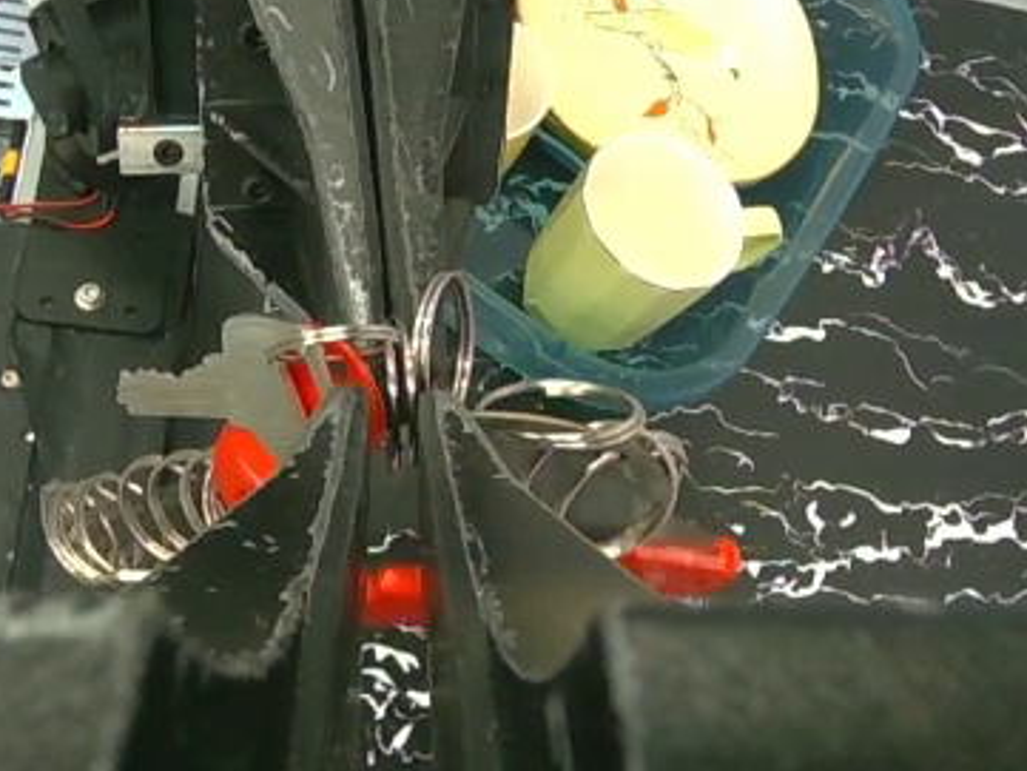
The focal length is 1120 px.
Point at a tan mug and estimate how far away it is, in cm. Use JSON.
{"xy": [650, 229], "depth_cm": 51.0}
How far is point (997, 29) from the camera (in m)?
0.806
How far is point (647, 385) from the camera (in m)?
0.514
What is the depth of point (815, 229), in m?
0.578
